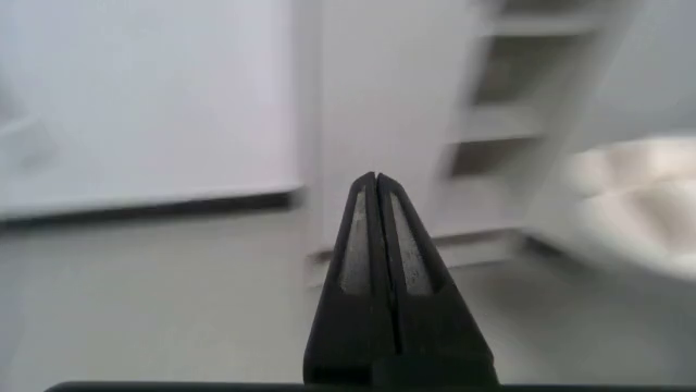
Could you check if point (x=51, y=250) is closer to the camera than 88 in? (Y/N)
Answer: Y
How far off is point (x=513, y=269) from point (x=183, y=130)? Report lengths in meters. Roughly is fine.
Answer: 0.92 m
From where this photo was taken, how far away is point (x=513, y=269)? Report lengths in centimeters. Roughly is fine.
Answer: 96 cm
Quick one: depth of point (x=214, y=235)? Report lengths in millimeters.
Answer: 970 mm
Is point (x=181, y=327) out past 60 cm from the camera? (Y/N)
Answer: Y
